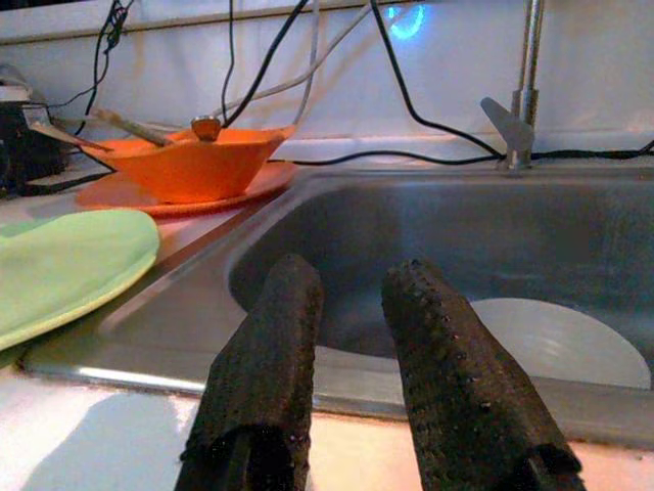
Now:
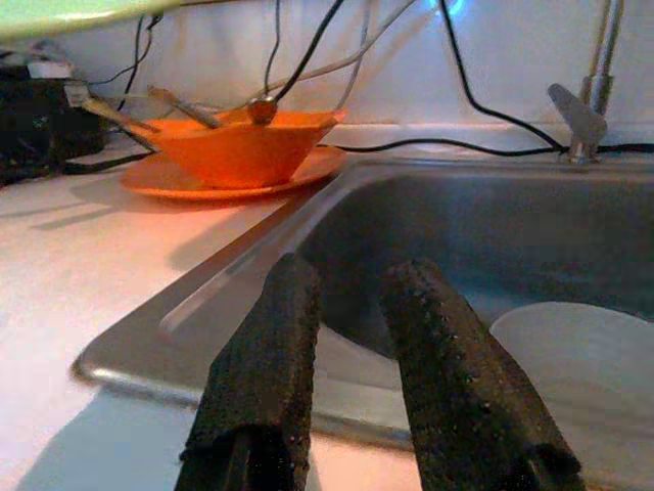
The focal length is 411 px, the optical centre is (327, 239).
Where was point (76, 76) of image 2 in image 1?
[34, 99]
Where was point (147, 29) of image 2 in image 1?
[104, 53]
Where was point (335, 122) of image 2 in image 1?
[282, 138]
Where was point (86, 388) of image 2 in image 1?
[27, 380]
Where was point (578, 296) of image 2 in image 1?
[522, 292]
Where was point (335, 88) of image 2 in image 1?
[290, 106]
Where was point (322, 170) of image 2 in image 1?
[274, 183]
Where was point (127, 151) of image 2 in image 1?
[87, 172]
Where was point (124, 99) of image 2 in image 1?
[84, 121]
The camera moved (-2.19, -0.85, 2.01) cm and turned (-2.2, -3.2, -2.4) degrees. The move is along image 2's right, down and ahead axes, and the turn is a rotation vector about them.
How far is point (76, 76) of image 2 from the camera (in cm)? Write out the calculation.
Same point in image 1: (34, 99)
Lens distortion: small
Corrected for the turn = (34, 99) rotated by (2.2, 3.2, 2.4) degrees = (70, 75)
Parallax in x = 70 - 76 = -6 px, too small to triangulate
Depth ≈ 60.9 cm
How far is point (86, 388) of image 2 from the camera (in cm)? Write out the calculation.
Same point in image 1: (27, 380)
Lens distortion: small
Corrected for the turn = (27, 380) rotated by (2.2, 3.2, 2.4) degrees = (59, 346)
Parallax in y = 346 - 388 = -42 px
Pixels from centre = 346 - 239 = 107 px
Depth = (focal length · move down - pixels from centre · move ahead) / parallax = (411 · (-0.85) - 107 · 2.01) / (-42) = (-349.35 - 215.07) / (-42) = -564.42 / (-42) = 13.4 cm
